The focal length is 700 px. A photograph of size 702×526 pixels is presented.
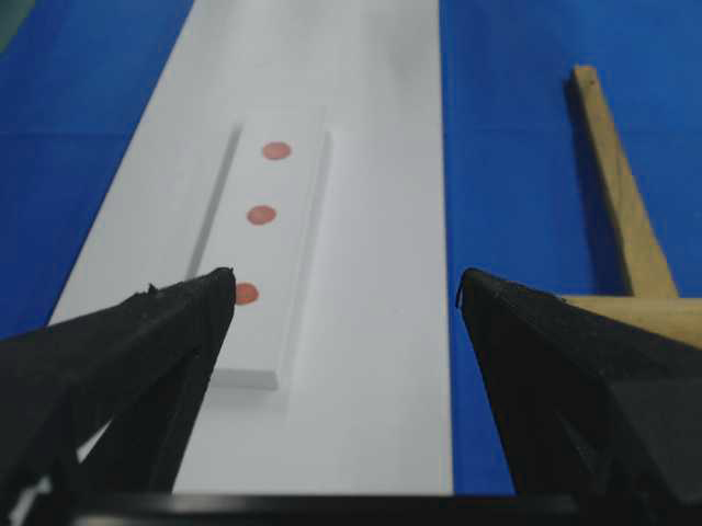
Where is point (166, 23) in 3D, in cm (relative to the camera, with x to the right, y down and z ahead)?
(-15.6, -21.4, 63.1)

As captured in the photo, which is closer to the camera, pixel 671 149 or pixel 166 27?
pixel 671 149

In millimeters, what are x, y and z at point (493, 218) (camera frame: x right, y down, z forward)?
(97, -26, 440)

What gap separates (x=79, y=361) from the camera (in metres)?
0.100

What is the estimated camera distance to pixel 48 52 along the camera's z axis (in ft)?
1.993

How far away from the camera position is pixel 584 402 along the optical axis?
96 mm

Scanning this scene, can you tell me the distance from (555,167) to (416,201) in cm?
10.2

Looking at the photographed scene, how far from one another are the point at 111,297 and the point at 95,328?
1.004 ft

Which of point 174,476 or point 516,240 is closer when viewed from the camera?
point 174,476

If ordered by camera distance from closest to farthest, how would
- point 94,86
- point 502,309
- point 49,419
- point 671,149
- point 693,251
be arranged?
point 49,419 → point 502,309 → point 693,251 → point 671,149 → point 94,86

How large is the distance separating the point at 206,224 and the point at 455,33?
0.292 metres

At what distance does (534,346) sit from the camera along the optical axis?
0.115 m

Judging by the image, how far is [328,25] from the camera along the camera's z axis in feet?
2.001

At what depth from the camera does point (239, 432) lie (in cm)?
34.2

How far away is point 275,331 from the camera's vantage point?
1.189 ft

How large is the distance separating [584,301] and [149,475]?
0.288 m

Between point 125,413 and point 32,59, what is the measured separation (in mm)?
555

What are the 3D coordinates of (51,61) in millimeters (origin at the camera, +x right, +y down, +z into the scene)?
(-247, -169, 596)

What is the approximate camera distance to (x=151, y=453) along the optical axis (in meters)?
0.127

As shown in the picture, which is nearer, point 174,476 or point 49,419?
point 49,419

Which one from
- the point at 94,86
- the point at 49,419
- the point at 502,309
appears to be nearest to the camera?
the point at 49,419

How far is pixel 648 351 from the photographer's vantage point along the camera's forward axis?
0.335 feet
